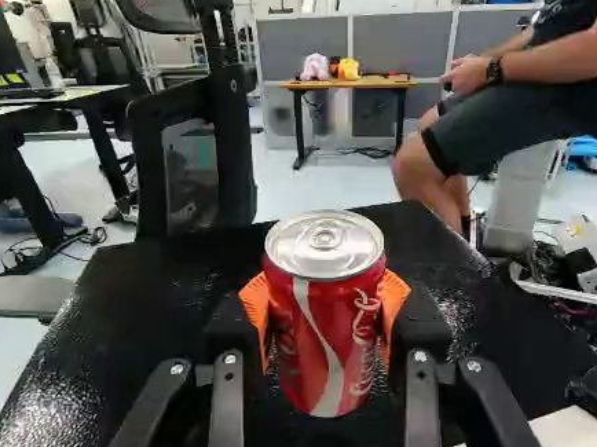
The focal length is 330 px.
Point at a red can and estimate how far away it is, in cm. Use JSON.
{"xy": [326, 255], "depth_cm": 14.3}
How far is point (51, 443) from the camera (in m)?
0.220
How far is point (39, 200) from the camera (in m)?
1.658
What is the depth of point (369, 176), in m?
2.789
